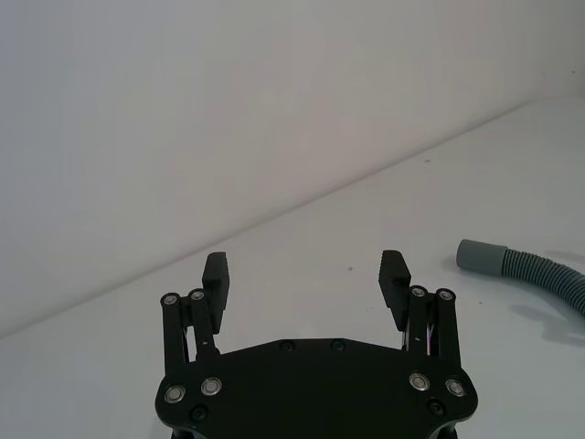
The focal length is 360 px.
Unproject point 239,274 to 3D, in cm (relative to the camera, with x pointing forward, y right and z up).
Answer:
(40.8, -6.2, -6.9)

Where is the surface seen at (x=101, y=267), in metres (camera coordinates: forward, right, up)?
(0.416, -0.223, -0.062)

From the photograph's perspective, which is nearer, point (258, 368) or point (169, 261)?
point (258, 368)

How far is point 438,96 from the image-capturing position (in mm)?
548

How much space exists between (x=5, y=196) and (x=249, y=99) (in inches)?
10.46

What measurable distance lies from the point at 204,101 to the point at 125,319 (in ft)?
0.83

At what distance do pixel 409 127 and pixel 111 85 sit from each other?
0.41 meters

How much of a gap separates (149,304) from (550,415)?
377mm

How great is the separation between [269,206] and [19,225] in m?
0.28

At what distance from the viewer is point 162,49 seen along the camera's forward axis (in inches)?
13.94

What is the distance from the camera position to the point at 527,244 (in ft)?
1.16

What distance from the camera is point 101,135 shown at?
1.195ft

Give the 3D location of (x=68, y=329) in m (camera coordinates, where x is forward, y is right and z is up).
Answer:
(0.389, -0.246, -0.126)

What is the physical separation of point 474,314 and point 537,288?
60 mm

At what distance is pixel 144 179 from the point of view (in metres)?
0.40

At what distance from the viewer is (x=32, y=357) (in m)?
0.36

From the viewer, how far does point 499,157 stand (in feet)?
1.68

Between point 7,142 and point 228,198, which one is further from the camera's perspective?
point 228,198

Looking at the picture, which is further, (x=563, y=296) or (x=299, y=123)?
(x=299, y=123)

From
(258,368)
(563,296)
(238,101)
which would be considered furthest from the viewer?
(238,101)

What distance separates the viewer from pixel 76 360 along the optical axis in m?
0.35

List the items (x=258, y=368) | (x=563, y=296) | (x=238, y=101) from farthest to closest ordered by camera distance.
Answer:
1. (x=238, y=101)
2. (x=563, y=296)
3. (x=258, y=368)

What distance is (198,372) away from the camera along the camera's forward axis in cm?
10.2
